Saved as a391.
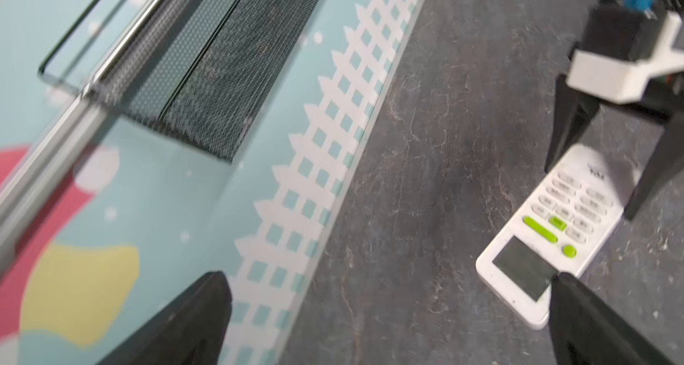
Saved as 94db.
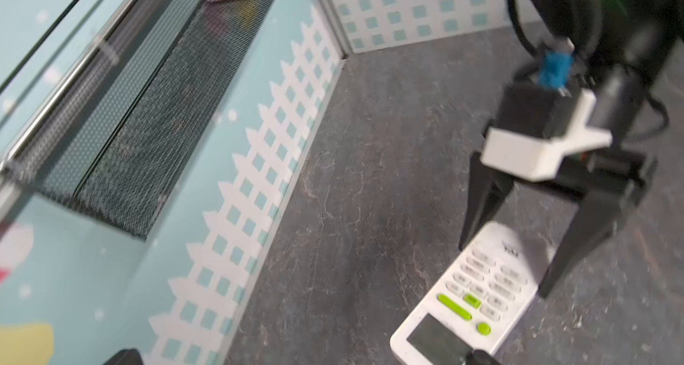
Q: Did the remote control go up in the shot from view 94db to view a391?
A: Yes
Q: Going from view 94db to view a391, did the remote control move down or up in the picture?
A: Up
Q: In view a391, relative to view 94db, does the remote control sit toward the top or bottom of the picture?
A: Top
